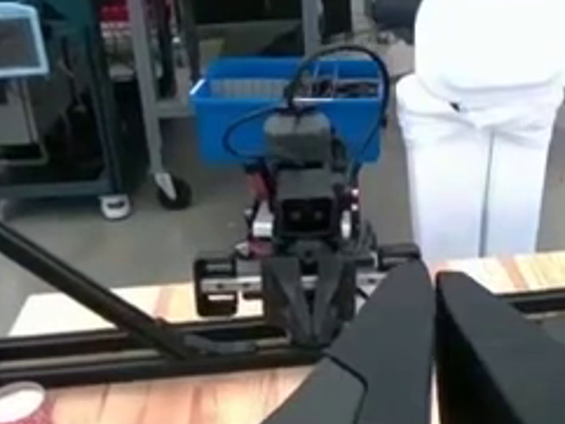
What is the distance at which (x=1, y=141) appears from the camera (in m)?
2.923

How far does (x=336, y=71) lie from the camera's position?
8.145 ft

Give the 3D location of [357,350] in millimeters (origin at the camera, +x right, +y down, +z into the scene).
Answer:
(8, 14, 78)

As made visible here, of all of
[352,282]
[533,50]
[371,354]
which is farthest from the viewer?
[533,50]

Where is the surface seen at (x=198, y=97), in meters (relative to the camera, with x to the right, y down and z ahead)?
(-0.242, -0.342, 2.272)

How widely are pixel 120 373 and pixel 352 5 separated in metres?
3.303

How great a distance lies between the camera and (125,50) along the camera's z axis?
3142 mm

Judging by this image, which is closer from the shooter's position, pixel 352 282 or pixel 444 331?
pixel 444 331

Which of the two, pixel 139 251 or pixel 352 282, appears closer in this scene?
pixel 352 282

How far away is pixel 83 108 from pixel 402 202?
50.74 inches

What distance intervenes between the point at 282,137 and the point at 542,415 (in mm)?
584

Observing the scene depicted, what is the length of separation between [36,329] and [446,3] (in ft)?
4.076

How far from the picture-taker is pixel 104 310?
79.7cm

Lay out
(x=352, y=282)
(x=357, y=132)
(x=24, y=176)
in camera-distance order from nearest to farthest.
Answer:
(x=352, y=282) < (x=357, y=132) < (x=24, y=176)

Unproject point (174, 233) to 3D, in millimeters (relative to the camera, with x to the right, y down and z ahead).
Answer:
(-361, 69, 2678)

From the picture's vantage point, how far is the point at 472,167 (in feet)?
6.699

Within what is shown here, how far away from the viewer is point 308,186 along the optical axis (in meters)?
0.608

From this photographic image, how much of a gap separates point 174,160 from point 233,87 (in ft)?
2.863

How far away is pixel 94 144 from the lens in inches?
116.01

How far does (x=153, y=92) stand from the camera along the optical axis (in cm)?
270.2

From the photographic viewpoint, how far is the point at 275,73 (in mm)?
2418

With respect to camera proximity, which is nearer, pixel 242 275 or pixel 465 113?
pixel 242 275
